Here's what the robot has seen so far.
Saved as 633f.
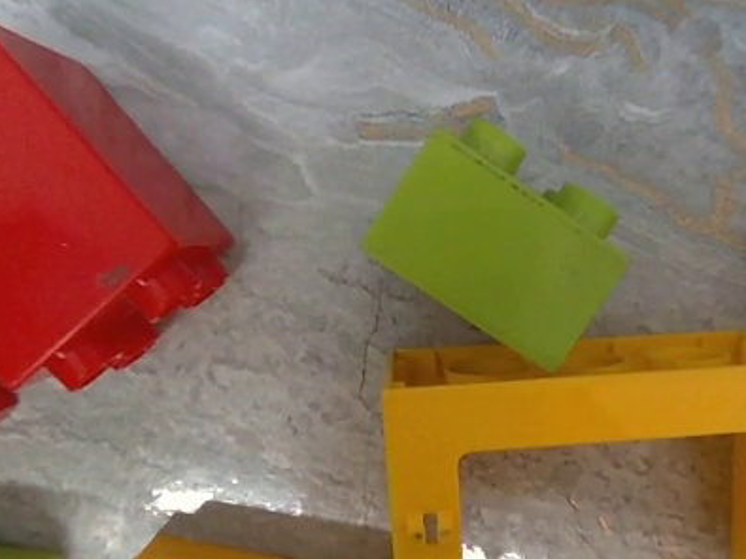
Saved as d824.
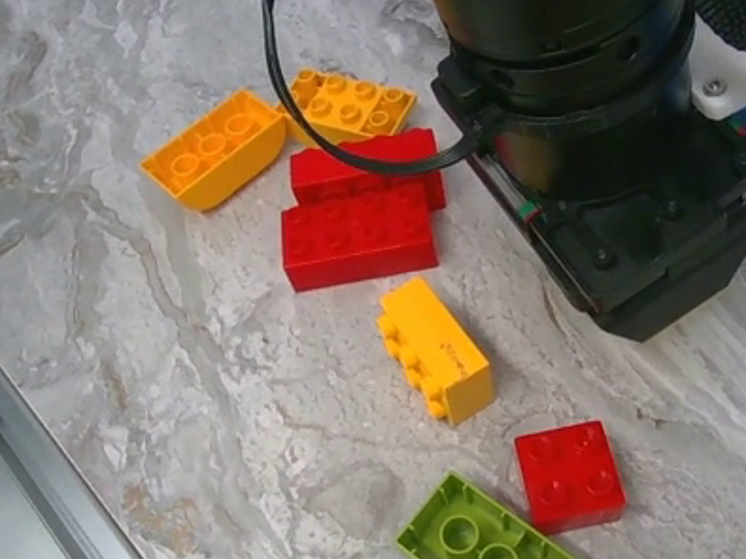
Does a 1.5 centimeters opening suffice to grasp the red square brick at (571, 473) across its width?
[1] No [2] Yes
[1]
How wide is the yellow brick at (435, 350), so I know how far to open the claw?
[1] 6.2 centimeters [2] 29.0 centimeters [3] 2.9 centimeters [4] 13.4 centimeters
[3]
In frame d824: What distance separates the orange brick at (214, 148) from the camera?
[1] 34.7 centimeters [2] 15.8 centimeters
[1]
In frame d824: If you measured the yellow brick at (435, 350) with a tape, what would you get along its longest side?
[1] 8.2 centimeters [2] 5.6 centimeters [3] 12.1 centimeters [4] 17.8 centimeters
[2]
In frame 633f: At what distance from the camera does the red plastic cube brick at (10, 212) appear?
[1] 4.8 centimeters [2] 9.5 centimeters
[2]
